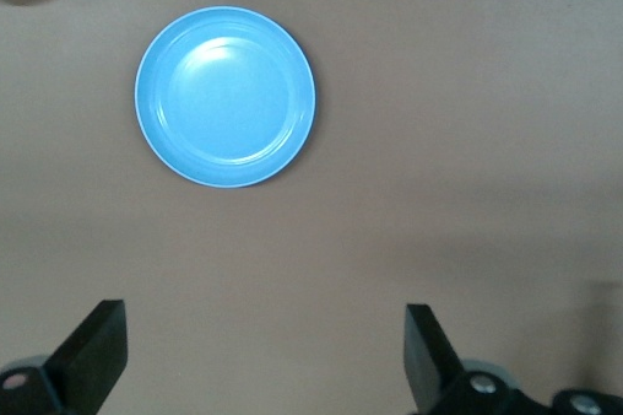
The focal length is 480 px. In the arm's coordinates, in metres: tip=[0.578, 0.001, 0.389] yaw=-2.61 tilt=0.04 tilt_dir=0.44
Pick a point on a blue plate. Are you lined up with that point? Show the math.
Blue plate: at (226, 84)
Spot straight below the gripper: (300, 155)
Gap right in the picture ≈ -0.082 m
Gap up in the picture ≈ 0.083 m
Picture right, in the arm's axes = (cos(yaw), sin(yaw)) = (cos(-2.61), sin(-2.61)) = (-0.862, -0.507)
Picture up, in the arm's axes = (-sin(yaw), cos(yaw)) = (0.507, -0.862)
Move = gap right · picture right + gap up · picture up = -0.082 · (-0.862, -0.507) + 0.083 · (0.507, -0.862) = (0.113, -0.030) m
Target = tip + move = (0.578, 0.001) + (0.113, -0.030) = (0.691, -0.029) m
Distance to move = √(0.113² + (-0.030)²) = 0.117 m
Lined up (within 0.02 m)? 0.117 ≥ 0.02, so no
